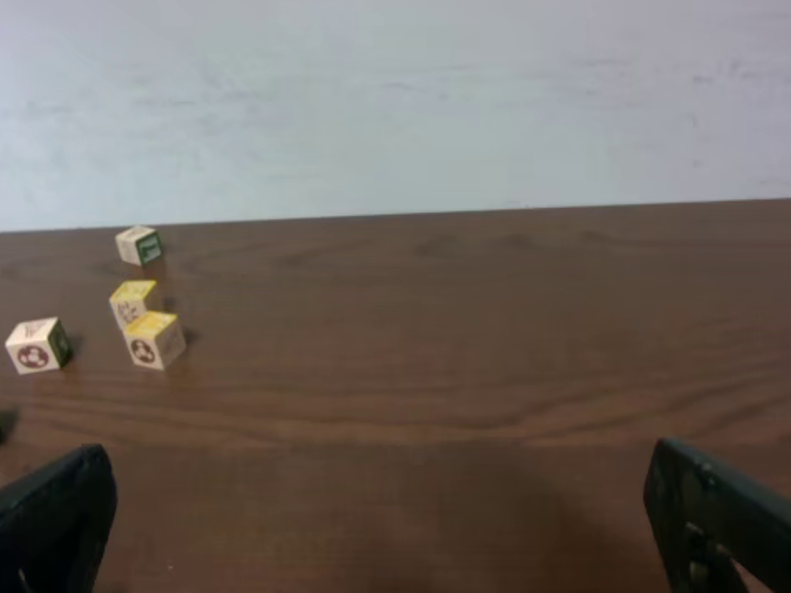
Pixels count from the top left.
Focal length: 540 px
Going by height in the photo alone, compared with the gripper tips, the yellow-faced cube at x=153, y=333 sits higher.
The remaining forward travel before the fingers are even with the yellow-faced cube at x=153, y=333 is 27.1 centimetres.
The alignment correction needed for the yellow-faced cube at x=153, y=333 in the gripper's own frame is 15.9 centimetres to the left and 11.9 centimetres down.
